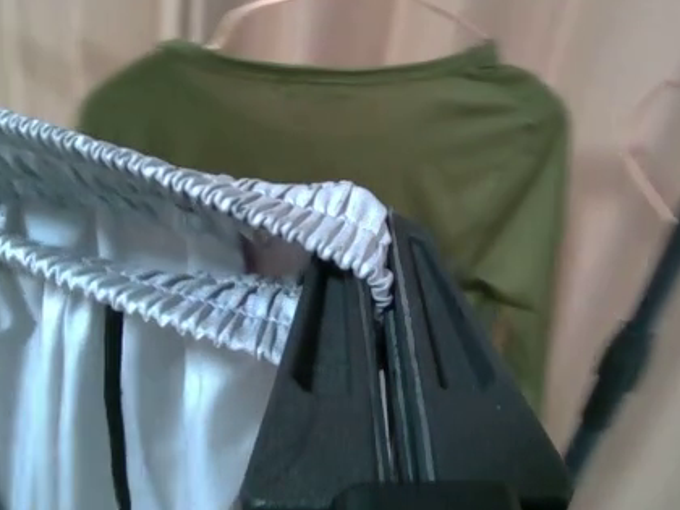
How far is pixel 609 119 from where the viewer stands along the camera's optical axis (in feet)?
1.80

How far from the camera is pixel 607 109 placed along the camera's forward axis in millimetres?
545

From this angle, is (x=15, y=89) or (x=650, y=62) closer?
(x=650, y=62)

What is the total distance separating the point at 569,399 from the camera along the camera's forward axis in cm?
71.5

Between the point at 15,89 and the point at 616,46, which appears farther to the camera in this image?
the point at 15,89

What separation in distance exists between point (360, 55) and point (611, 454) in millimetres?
639

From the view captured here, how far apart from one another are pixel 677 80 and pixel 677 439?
46.4cm

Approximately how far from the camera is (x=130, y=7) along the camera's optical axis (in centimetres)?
66.8

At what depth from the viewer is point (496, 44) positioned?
55.1 centimetres

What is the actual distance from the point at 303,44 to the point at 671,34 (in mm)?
385

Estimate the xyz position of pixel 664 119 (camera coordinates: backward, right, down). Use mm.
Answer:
(-533, 332, -139)

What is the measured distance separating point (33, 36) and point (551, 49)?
692 mm

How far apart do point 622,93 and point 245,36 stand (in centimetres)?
43.3

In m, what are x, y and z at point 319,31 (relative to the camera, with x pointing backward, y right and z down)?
(-0.611, -0.023, -0.262)

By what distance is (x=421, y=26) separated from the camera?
0.57 metres

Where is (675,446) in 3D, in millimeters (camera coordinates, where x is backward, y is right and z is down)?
(-694, 446, 254)

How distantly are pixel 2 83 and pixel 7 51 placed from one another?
52 mm

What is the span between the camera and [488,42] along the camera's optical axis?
1.795 ft

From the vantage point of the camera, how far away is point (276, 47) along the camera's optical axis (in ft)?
2.09

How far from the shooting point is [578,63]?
0.54 m
